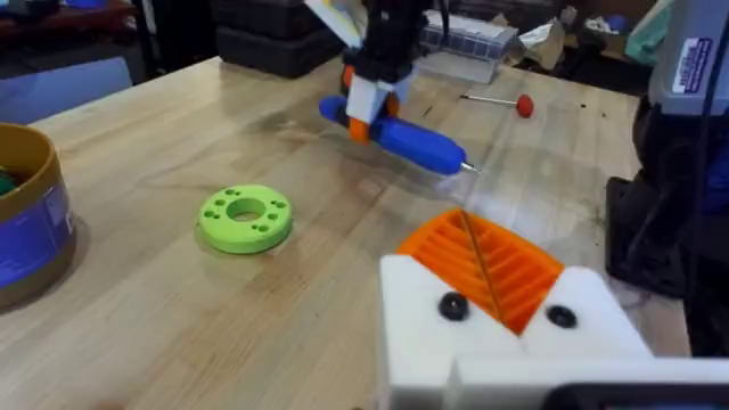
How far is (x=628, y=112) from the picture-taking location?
76.5 cm

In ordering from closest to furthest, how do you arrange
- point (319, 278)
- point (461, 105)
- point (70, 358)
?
point (70, 358)
point (319, 278)
point (461, 105)

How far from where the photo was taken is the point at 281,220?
40.3 centimetres

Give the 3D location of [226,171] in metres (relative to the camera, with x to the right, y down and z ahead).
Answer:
(-0.161, -0.045, 0.494)

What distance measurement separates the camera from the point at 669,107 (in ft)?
1.14

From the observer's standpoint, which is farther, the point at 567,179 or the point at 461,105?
the point at 461,105

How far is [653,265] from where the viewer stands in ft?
1.35

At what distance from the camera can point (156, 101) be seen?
619mm

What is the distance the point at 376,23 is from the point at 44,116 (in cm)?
129.9

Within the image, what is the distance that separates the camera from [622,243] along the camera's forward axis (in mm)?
436

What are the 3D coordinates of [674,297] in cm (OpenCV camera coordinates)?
(29.8, 8.4, 39.3)

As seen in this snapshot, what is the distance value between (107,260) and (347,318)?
221 millimetres

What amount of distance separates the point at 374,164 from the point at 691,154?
32.4 centimetres

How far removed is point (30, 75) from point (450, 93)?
4.202 ft

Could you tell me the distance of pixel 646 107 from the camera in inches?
14.84

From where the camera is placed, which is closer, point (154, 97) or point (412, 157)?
point (412, 157)

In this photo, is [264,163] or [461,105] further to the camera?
[461,105]

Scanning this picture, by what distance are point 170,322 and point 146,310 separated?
0.080 feet

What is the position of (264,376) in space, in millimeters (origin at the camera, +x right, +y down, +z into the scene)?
(-69, 120, 297)

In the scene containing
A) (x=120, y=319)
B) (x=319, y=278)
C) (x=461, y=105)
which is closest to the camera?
(x=120, y=319)

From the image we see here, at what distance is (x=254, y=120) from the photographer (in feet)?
1.98

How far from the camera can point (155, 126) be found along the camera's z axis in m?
0.56

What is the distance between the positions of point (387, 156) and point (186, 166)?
0.25 m
